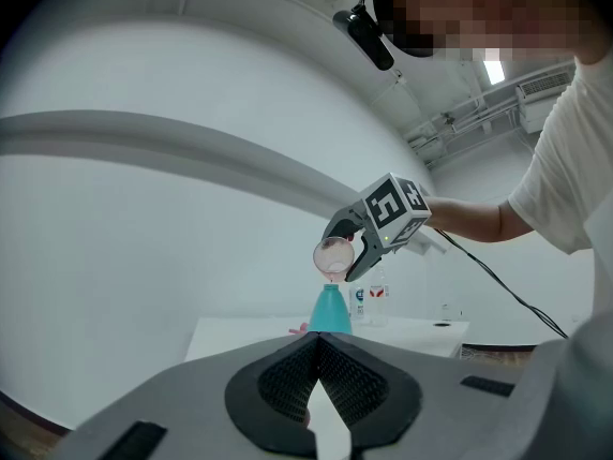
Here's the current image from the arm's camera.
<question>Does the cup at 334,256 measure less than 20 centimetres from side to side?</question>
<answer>Yes.</answer>
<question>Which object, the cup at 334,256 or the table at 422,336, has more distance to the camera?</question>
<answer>The table.</answer>
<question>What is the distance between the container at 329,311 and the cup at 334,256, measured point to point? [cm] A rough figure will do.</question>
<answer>Roughly 11 centimetres.</answer>
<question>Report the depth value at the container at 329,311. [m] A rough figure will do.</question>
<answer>Roughly 0.24 metres.</answer>
